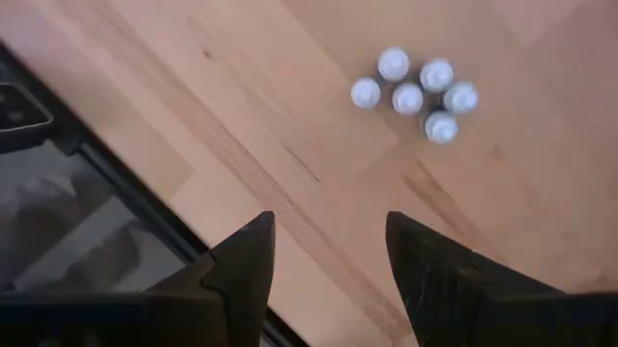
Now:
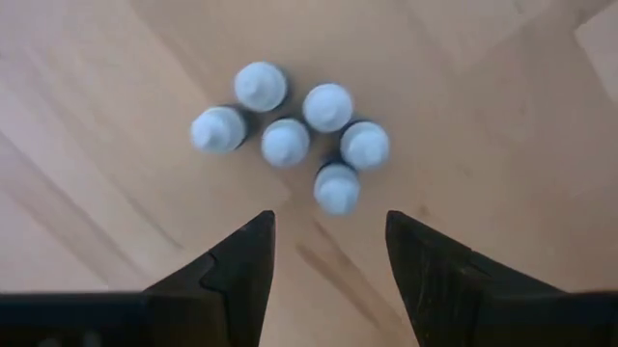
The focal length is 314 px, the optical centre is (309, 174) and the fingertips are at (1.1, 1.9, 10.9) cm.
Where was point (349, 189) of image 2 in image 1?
[450, 125]
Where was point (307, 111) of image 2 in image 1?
[422, 78]
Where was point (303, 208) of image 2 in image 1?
[406, 149]
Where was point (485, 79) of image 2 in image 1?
[546, 50]
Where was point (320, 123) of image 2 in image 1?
[434, 84]
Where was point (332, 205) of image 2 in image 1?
[438, 137]
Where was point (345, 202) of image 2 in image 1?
[447, 134]
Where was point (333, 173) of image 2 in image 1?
[438, 117]
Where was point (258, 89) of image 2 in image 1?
[396, 64]
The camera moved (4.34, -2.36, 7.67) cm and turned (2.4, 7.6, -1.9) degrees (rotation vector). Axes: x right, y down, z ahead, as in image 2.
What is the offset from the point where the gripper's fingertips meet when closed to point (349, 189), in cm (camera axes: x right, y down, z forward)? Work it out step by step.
In image 1: (450, 125)
Lens distortion: small
With the camera's turn undone = (450, 125) rotated by (-2.4, -7.6, 1.9) degrees = (403, 144)
Shift in x = 403 - 349 = 54 px
Pixels from centre = 403 - 309 = 94 px
Depth = (focal length × move right - pixels from centre × move ahead) / shift = (314 × 4.34 - 94 × 7.67) / 54 = (1362.76 - 720.98) / 54 = 641.78 / 54 = 11.9 cm
Right of the camera = (x - centre x) × depth / focal length = (349 - 309) × 11.9 / 314 = 1.5 cm
Down from the camera = (y - centre y) × depth / focal length = (189 - 174) × 11.9 / 314 = 0.6 cm
From the fingertips = (right, down, depth) - fingertips = (1.5, 0.6, 11.9) - (1.1, 1.9, 10.9) = (0.4, -1.3, 1.0) cm
Between the fingers? maybe
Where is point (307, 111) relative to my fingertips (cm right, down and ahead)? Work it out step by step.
In image 1: (422, 78)
Lens distortion: small
With the camera's turn undone = (422, 78) rotated by (-2.4, -7.6, 1.9) degrees = (379, 98)
Shift in x = 379 - 307 = 72 px
Pixels from centre = 379 - 309 = 70 px
Depth = (focal length × move right - pixels from centre × move ahead) / shift = (314 × 4.34 - 70 × 7.67) / 72 = (1362.76 - 536.9) / 72 = 825.86 / 72 = 11.5 cm
Right of the camera = (x - centre x) × depth / focal length = (307 - 309) × 11.5 / 314 = -0.1 cm
Down from the camera = (y - centre y) × depth / focal length = (111 - 174) × 11.5 / 314 = -2.3 cm
From the fingertips = (right, down, depth) - fingertips = (-0.1, -2.3, 11.5) - (1.1, 1.9, 10.9) = (-1.2, -4.2, 0.6) cm
Between the fingers? no
